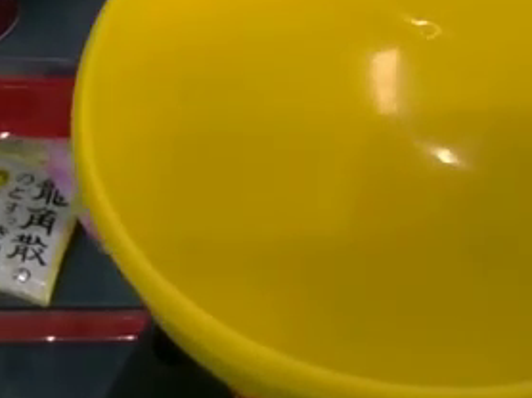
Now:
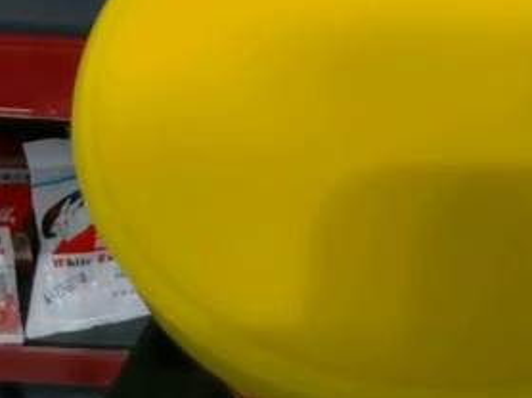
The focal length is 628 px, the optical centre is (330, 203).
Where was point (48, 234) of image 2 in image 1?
out of view
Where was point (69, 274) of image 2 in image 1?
out of view
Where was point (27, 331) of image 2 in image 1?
out of view
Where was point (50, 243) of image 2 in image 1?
out of view
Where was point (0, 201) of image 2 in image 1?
out of view
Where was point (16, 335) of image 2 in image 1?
out of view
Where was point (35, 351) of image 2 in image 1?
out of view
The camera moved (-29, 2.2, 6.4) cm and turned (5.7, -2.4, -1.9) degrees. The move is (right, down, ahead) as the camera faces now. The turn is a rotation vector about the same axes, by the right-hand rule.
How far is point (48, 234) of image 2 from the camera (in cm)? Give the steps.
Match in image 1: out of view, so can't triangulate
Depth ≈ 66.6 cm
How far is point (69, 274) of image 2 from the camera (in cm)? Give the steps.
Match in image 1: out of view, so can't triangulate
Depth ≈ 65.6 cm
